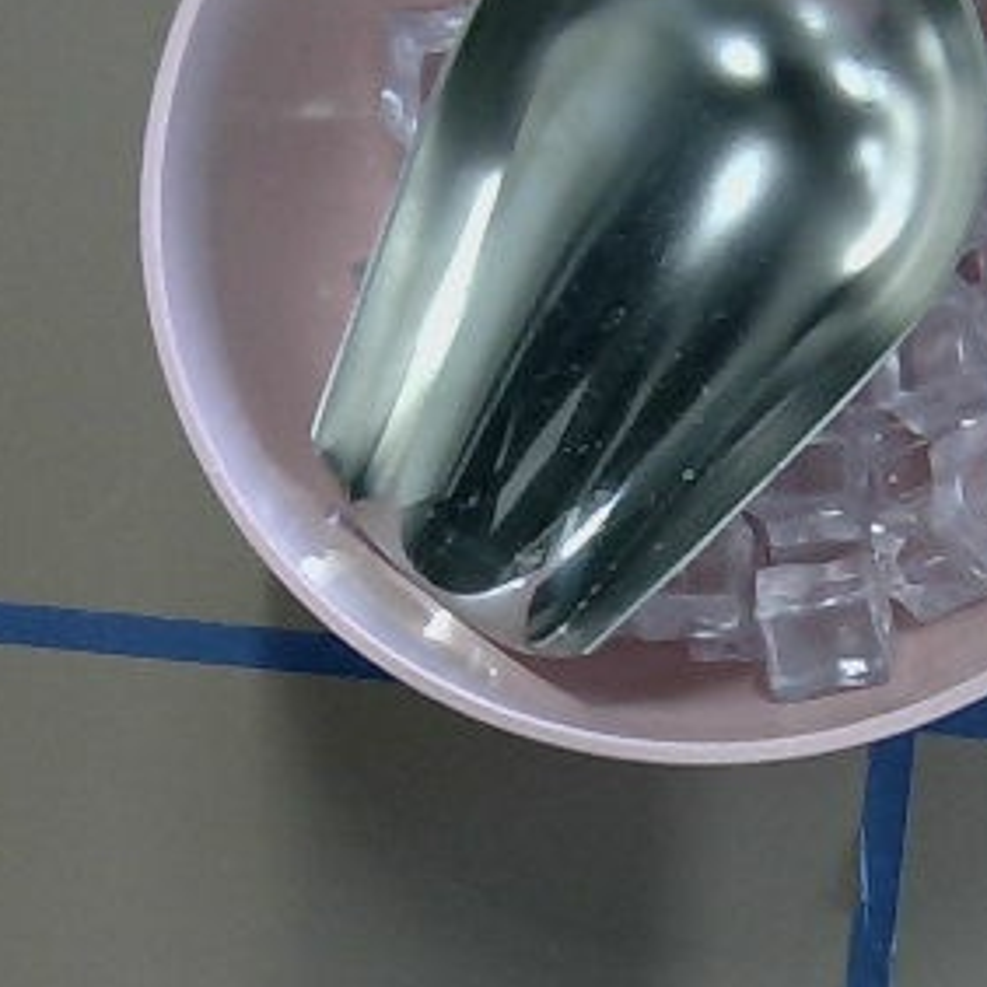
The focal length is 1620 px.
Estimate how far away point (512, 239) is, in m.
0.30
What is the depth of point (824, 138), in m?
0.28
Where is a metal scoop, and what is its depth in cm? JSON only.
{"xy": [691, 187], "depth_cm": 29.1}
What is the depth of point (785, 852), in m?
0.37
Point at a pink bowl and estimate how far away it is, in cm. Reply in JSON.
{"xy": [271, 169], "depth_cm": 32.0}
